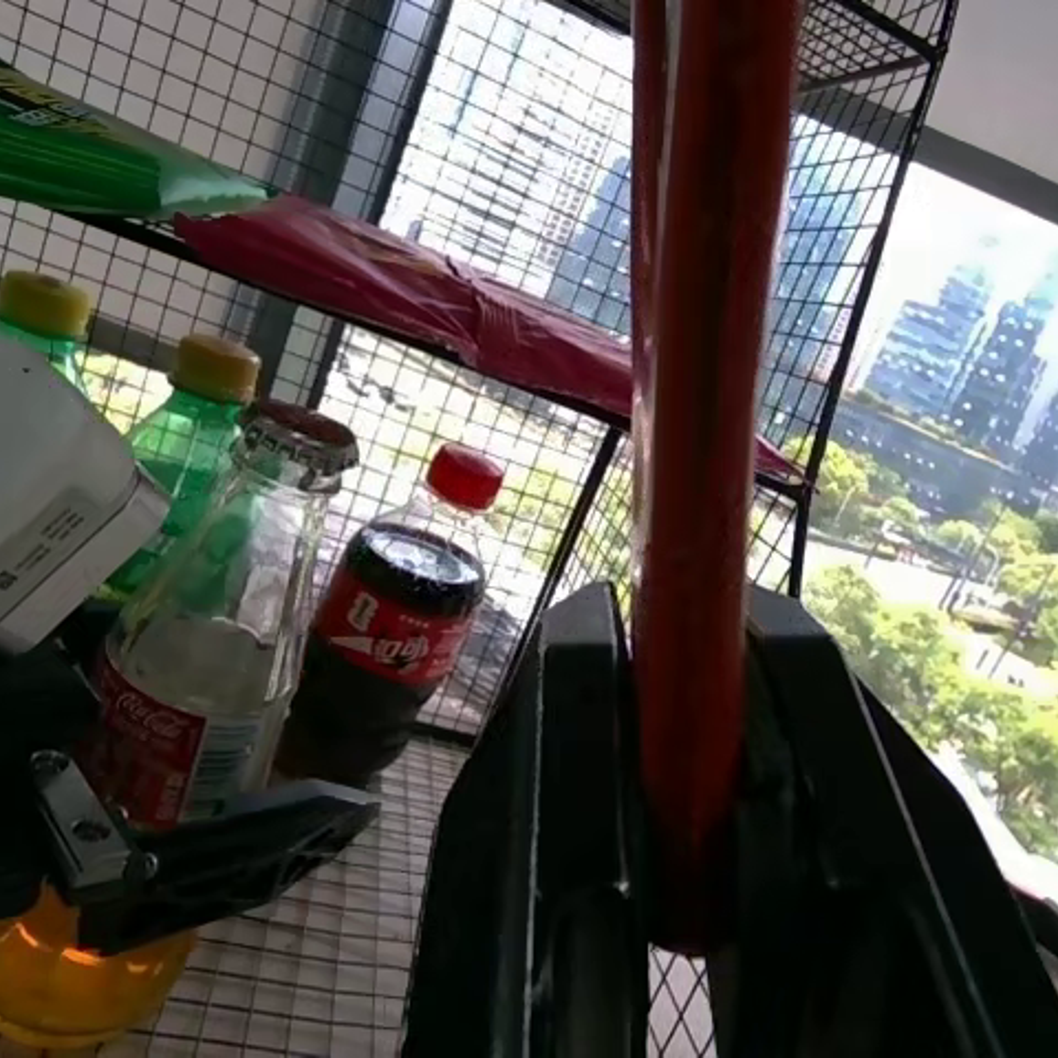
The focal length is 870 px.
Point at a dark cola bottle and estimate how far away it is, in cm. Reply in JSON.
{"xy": [404, 596], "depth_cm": 34.1}
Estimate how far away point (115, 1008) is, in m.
0.235
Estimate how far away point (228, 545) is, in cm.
22.6
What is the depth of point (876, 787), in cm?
6.1
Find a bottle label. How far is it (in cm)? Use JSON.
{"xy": [404, 644], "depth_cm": 34.5}
